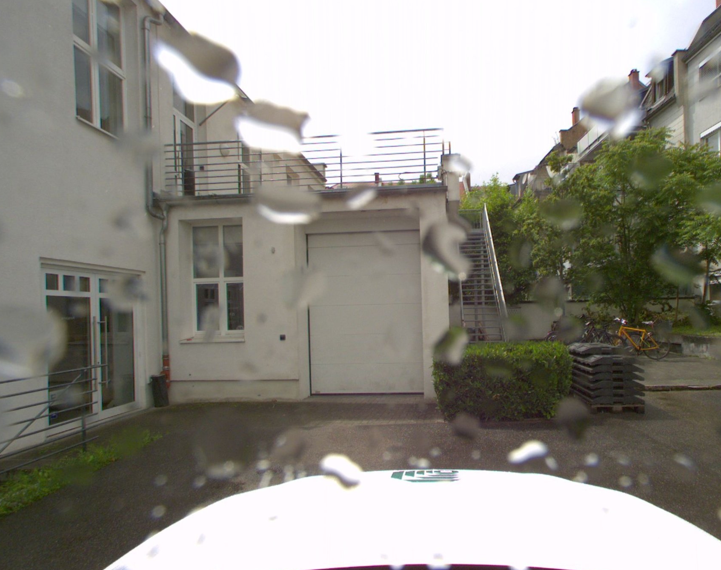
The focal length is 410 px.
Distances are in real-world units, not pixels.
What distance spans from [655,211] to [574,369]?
9066 mm

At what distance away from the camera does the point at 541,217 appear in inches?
522

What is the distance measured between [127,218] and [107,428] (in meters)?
3.64

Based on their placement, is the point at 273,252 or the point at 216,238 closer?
the point at 273,252

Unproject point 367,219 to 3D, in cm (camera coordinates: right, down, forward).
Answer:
(21, -133, 874)

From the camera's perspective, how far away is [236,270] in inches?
475

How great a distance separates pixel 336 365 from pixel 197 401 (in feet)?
9.17

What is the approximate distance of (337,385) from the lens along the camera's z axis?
8.79 m

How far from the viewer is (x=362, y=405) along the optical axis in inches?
333

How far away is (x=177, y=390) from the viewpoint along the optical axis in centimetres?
878

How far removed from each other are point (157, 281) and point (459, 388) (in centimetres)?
647

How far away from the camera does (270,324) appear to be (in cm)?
841

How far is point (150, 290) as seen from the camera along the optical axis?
8.70 metres

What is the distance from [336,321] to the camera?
8.90 meters

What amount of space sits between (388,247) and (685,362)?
773cm

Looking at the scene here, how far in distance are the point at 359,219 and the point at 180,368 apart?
4.64 meters

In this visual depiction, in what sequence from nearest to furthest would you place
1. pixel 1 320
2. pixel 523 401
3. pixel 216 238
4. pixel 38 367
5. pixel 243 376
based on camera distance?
pixel 523 401
pixel 1 320
pixel 38 367
pixel 243 376
pixel 216 238

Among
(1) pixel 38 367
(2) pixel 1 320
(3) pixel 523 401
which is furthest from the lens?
(1) pixel 38 367

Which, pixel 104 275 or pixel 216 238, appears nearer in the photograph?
pixel 104 275

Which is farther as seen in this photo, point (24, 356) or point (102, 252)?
point (102, 252)

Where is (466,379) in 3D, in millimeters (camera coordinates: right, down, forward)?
(1513, 1324, 5613)

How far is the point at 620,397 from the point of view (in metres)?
5.48

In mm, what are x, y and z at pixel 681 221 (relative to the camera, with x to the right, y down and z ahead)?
(9596, -1887, 11232)
